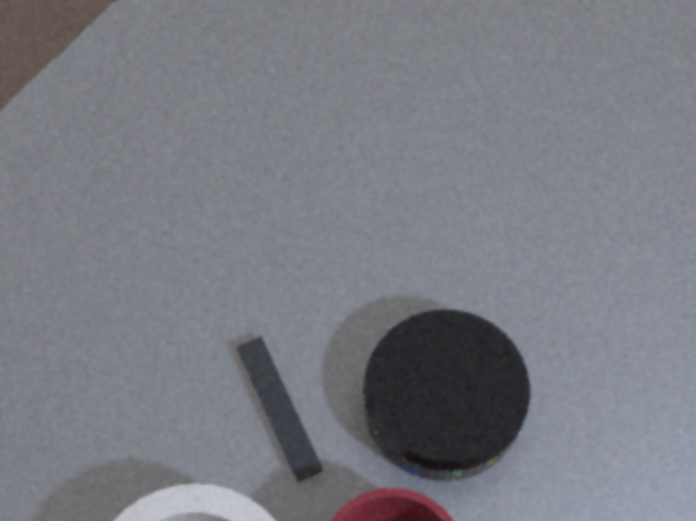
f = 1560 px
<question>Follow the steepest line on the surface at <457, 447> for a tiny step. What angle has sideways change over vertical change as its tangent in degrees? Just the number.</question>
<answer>90</answer>
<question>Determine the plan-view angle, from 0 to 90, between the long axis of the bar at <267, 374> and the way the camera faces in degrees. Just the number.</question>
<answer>26</answer>
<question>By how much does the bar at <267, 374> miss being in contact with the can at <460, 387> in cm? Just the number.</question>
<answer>3.0</answer>
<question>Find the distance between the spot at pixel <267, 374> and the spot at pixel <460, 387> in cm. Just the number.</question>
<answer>10.3</answer>
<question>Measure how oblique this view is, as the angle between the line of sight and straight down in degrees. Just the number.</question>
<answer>19</answer>
